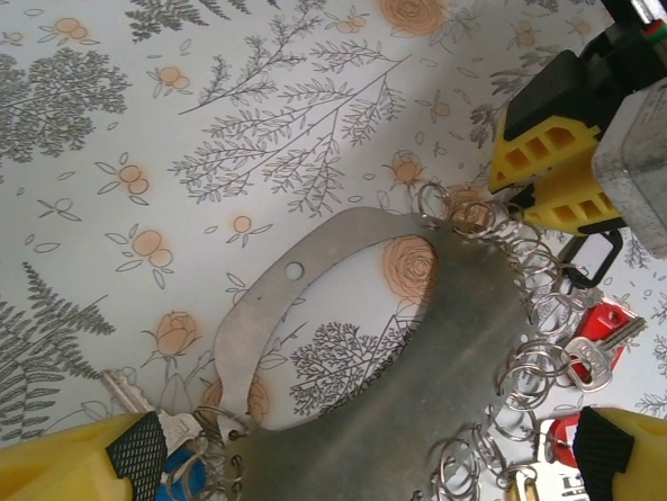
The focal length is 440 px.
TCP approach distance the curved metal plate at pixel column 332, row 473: 6 cm.
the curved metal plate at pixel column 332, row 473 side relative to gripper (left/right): Left.
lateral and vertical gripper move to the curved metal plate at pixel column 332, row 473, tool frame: 1 cm left and 8 cm down.
